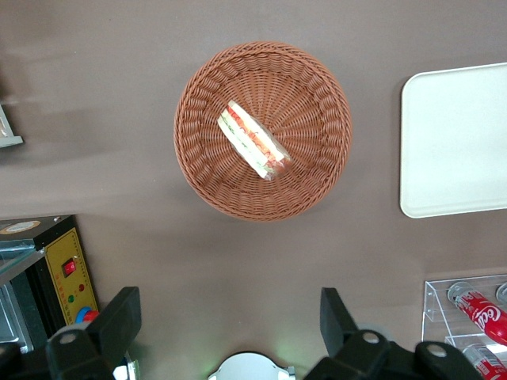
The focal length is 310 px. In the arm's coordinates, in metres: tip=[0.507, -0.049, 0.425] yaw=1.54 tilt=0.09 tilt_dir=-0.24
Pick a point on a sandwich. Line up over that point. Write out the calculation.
Sandwich: pixel (252, 139)
Spot straight below the gripper: (251, 167)
Offset right in the picture ~ 0.004 m
Offset up in the picture ~ 0.055 m
Picture right, in the arm's axes = (cos(yaw), sin(yaw)) = (cos(1.54), sin(1.54)) = (0.031, 1.000)
Picture up, in the arm's axes = (-sin(yaw), cos(yaw)) = (-1.000, 0.031)
Move = offset right * picture right + offset up * picture up = 0.004 * (0.031, 1.000) + 0.055 * (-1.000, 0.031) = (-0.055, 0.006) m
Goal = tip + move = (0.507, -0.049) + (-0.055, 0.006) = (0.452, -0.043) m
Distance to move = sqrt((-0.055)**2 + 0.006**2) = 0.055 m
Lined up already (within 0.02 m)? 0.055 >= 0.02, so no
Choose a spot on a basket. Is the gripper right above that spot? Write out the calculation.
Basket: pixel (317, 87)
Spot straight below the gripper: (251, 167)
Offset right in the picture ~ 0.111 m
Offset up in the picture ~ 0.134 m
Picture right, in the arm's axes = (cos(yaw), sin(yaw)) = (cos(1.54), sin(1.54)) = (0.031, 1.000)
Picture up, in the arm's axes = (-sin(yaw), cos(yaw)) = (-1.000, 0.031)
Move = offset right * picture right + offset up * picture up = 0.111 * (0.031, 1.000) + 0.134 * (-1.000, 0.031) = (-0.131, 0.115) m
Goal = tip + move = (0.507, -0.049) + (-0.131, 0.115) = (0.376, 0.066) m
Distance to move = sqrt((-0.131)**2 + 0.115**2) = 0.174 m
Lined up (within 0.02 m)? 0.174 >= 0.02, so no
